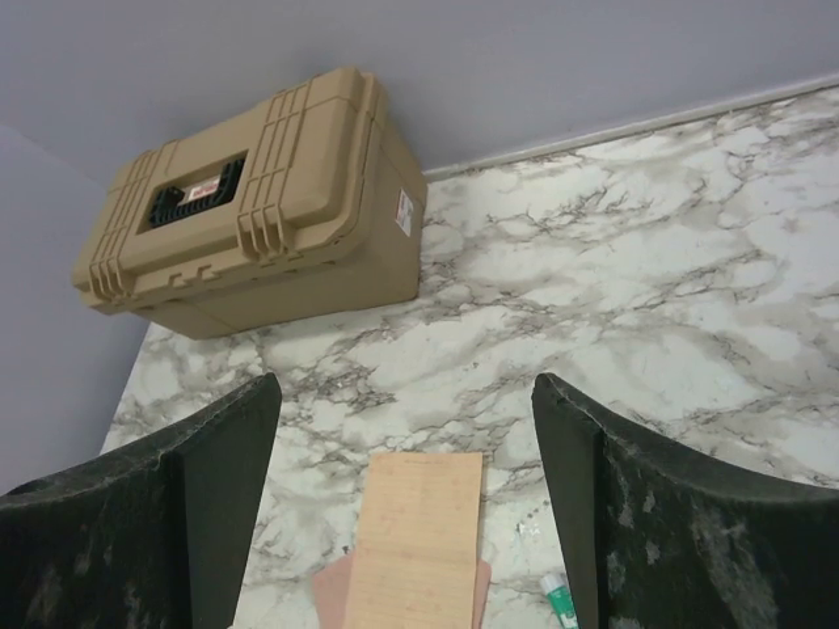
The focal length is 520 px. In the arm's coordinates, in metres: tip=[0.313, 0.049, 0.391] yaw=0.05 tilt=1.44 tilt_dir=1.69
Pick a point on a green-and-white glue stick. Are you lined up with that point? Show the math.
Green-and-white glue stick: at (555, 583)
Going straight down, the gripper lands at: (617, 546)
Offset right in the picture ≈ -0.054 m
Offset up in the picture ≈ -0.028 m
Picture right, in the arm's axes = (cos(yaw), sin(yaw)) = (cos(0.05), sin(0.05)) = (0.999, 0.050)
Picture up, in the arm's axes = (-sin(yaw), cos(yaw)) = (-0.050, 0.999)
Move = offset right × picture right + offset up × picture up = -0.054 × (0.999, 0.050) + (-0.028) × (-0.050, 0.999) = (-0.053, -0.031) m
Goal = tip + move = (0.313, 0.049) + (-0.053, -0.031) = (0.260, 0.018) m
Distance to move = √((-0.053)² + (-0.031)²) = 0.061 m
Lined up (within 0.02 m)? 0.061 ≥ 0.02, so no
